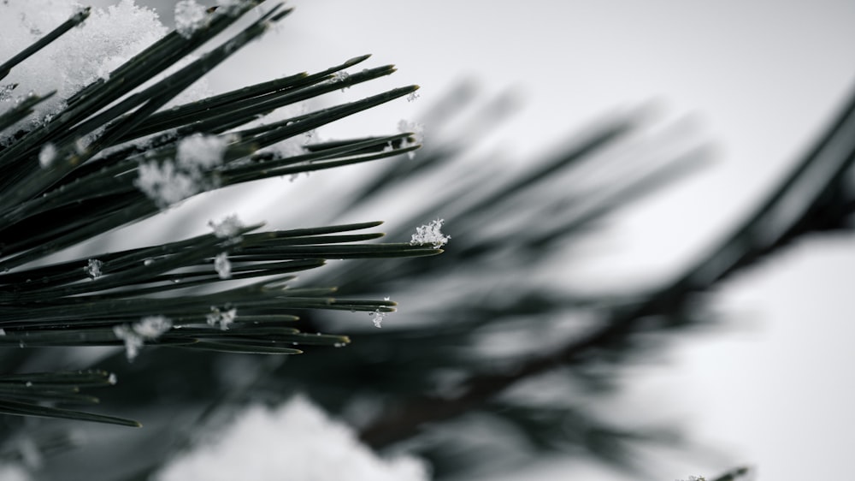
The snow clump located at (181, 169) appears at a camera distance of 9 cm.
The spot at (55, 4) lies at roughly 10 cm from the camera.
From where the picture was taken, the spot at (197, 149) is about 9 cm away.
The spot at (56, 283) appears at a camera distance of 10 cm.
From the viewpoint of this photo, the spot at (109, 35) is 11 cm away.
